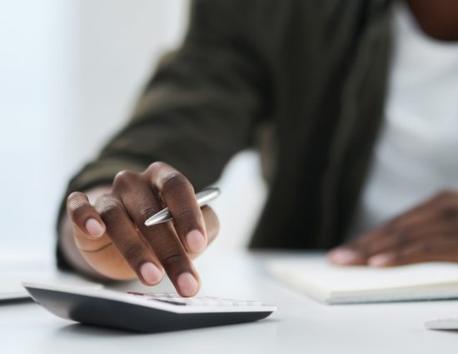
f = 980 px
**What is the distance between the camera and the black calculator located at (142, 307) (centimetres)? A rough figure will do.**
About 59 cm.

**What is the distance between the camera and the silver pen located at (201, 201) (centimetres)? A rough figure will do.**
About 71 cm.

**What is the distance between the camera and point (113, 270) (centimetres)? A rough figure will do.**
About 78 cm.

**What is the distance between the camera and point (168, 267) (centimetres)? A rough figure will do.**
About 67 cm.

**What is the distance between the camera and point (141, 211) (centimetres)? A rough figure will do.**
About 71 cm.

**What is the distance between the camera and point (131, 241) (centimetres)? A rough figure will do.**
About 68 cm.

